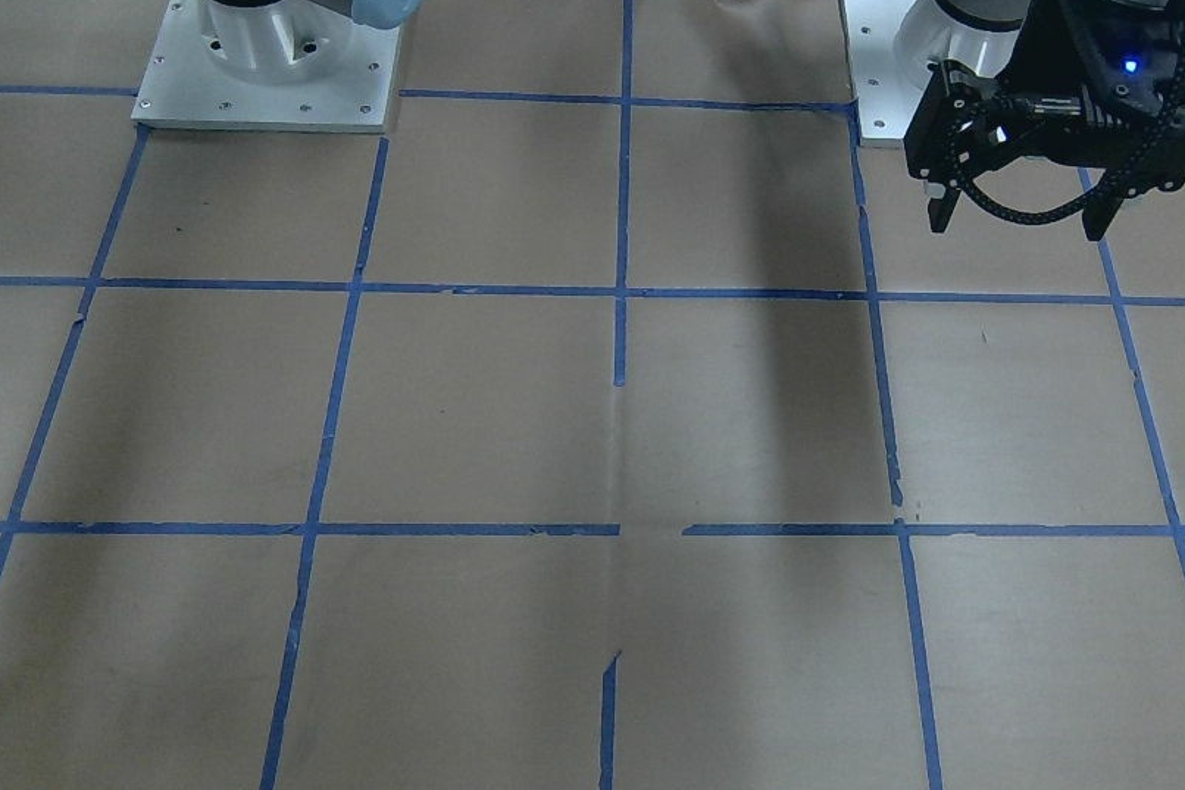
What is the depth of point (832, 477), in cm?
88.4
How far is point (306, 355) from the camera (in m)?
0.92
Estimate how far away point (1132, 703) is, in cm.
80.1
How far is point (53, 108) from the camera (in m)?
1.05
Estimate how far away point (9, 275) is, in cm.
94.1
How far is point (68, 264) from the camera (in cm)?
95.2
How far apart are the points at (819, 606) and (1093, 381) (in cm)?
34.2
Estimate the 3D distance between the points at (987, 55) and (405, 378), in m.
0.66
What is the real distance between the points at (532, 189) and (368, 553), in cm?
40.0
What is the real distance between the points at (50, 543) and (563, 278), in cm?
47.8
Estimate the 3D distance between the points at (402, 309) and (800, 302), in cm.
37.2
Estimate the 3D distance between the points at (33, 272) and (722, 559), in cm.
68.7
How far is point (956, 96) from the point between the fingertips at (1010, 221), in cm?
11.8
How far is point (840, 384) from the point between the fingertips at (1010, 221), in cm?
35.2
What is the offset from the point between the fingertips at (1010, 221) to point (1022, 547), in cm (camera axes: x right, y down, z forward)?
9.0, 23.5, 26.2
